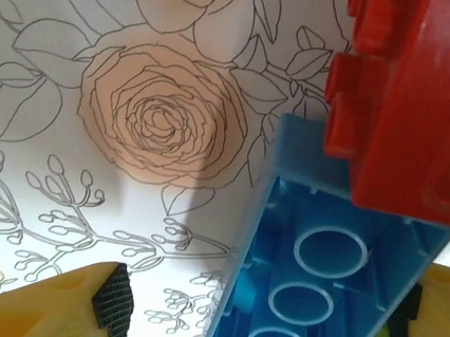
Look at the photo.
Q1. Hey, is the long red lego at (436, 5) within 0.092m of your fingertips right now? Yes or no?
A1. Yes

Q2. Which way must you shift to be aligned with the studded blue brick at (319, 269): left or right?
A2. Right

